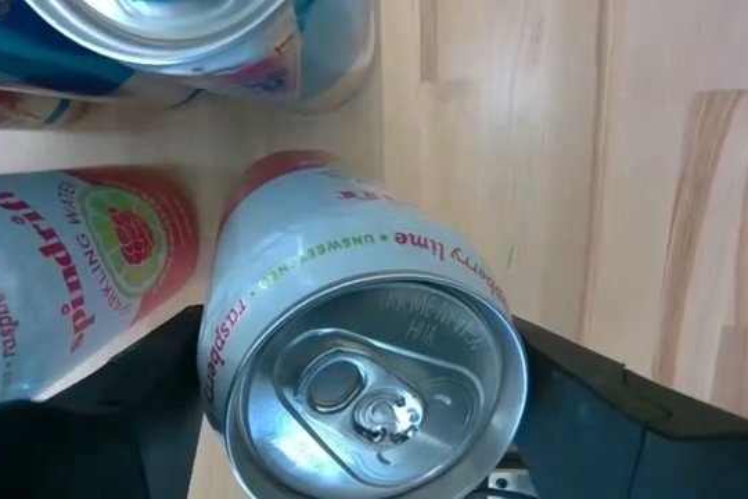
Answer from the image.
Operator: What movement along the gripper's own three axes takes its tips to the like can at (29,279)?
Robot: 0.080 meters to the left, 0.013 meters up, 0.002 meters forward
